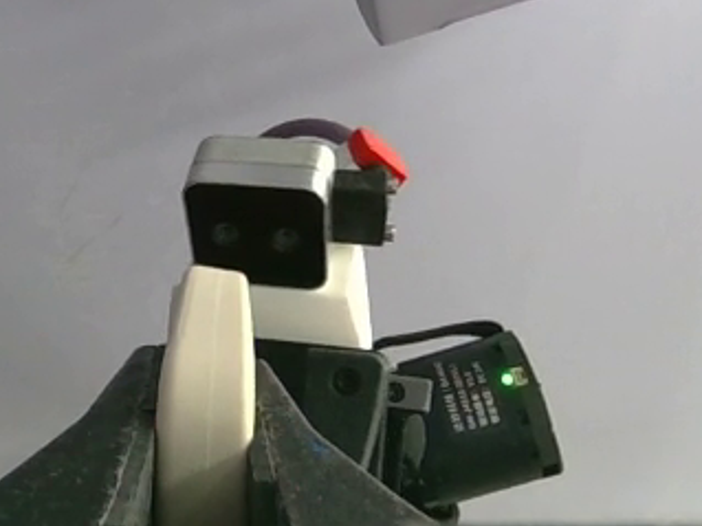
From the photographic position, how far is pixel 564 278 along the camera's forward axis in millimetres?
772

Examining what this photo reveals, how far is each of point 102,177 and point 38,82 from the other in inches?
3.70

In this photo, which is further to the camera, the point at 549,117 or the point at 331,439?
the point at 549,117

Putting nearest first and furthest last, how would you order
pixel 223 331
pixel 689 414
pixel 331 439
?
1. pixel 223 331
2. pixel 331 439
3. pixel 689 414

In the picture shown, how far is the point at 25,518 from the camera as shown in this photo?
0.074 metres

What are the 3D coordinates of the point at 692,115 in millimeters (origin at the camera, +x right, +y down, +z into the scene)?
(269, -118, 738)

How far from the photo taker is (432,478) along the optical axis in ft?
1.022

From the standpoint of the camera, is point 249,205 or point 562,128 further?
point 562,128

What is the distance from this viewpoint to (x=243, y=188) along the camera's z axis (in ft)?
0.792

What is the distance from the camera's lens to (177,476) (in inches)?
4.00

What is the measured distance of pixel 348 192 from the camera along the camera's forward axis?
0.245 meters

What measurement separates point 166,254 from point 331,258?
19.60 inches

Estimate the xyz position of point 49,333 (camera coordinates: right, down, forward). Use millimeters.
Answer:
(-270, 63, 744)

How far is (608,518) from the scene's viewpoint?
0.850 metres

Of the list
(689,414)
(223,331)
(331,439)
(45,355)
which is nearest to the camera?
(223,331)

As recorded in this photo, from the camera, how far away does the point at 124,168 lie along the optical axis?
0.709 metres

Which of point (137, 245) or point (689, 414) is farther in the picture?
point (689, 414)

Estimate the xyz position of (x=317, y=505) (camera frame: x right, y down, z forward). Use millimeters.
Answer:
(-3, 23, 83)

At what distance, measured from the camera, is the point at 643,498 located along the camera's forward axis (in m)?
0.847

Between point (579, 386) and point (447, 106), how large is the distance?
0.920 ft

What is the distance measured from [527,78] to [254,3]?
0.226m

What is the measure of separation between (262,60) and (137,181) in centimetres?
14.5

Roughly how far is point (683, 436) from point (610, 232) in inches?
8.35
